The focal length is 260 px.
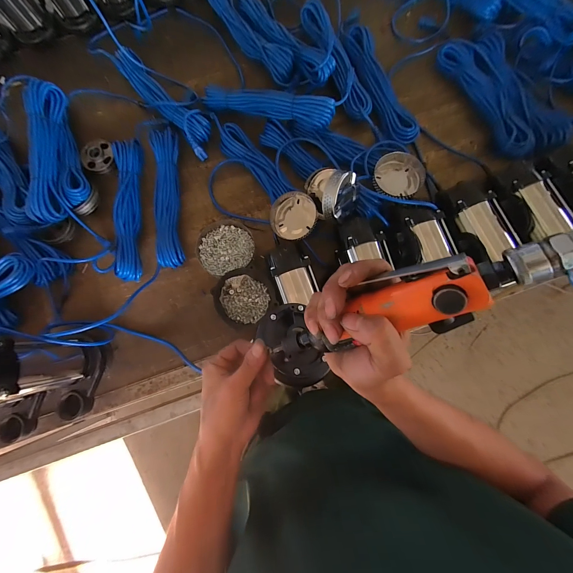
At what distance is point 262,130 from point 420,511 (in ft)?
2.53

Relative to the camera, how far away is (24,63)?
2.562 feet

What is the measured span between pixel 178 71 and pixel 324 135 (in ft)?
1.57

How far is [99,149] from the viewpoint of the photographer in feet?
2.26

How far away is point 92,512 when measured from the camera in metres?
1.38

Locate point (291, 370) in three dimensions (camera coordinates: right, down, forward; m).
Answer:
(0.007, 0.115, 0.359)

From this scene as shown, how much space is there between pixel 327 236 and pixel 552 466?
1858 millimetres

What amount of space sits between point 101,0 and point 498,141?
1146 mm

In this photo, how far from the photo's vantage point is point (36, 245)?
63.2 centimetres

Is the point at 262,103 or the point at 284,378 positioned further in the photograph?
the point at 262,103

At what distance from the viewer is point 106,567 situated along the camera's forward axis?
4.338 ft

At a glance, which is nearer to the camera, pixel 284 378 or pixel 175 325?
pixel 284 378

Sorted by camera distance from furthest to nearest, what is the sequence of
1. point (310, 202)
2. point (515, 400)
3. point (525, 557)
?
point (515, 400) > point (310, 202) > point (525, 557)

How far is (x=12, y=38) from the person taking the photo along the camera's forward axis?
76.2cm

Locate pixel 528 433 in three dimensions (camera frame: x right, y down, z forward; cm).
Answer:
(130.9, 79.2, 142.6)

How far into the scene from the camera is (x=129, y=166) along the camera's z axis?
659 millimetres

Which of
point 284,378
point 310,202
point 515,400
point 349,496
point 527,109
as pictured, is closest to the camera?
point 349,496

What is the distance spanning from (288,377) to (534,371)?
1755 millimetres

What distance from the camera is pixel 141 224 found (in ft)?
2.17

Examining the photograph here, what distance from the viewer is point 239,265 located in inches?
24.49

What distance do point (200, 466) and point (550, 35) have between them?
45.89 inches

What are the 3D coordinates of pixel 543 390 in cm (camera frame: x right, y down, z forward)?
(138.3, 56.2, 142.3)

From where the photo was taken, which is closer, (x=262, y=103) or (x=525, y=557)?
(x=525, y=557)
